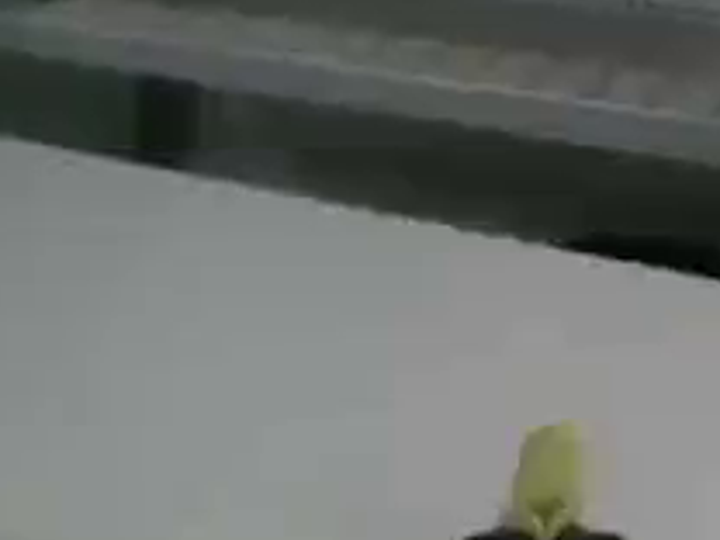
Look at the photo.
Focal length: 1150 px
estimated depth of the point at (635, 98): 100.6cm
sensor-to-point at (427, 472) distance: 38.2cm
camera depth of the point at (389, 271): 52.9cm
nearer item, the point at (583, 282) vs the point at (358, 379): the point at (358, 379)
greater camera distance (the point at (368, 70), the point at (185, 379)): the point at (368, 70)
